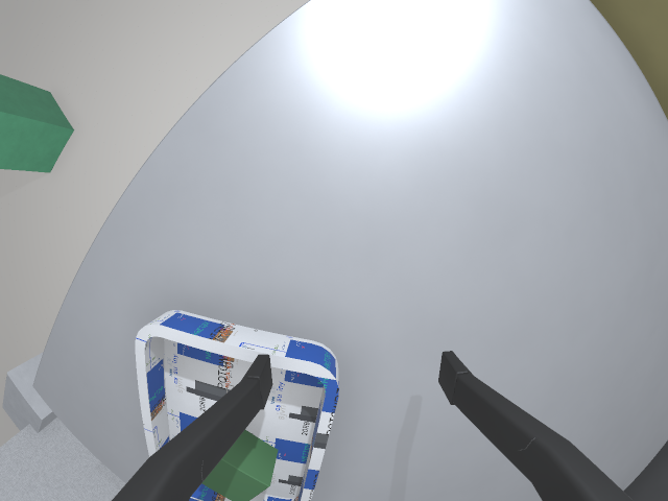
<question>How far back from the lens is the tray at pixel (209, 376)?</question>
<answer>19.3 centimeters.</answer>
<question>Can you tell how far the block at pixel (243, 469) is from the camera?</question>
<answer>16.2 centimeters.</answer>
<question>What is the direct line distance between pixel (225, 125) and the tray at pixel (209, 376)?</question>
<answer>17.1 centimeters.</answer>
<question>Tell me the distance from the viewpoint to pixel (474, 349).</question>
<answer>19.4 centimeters.</answer>
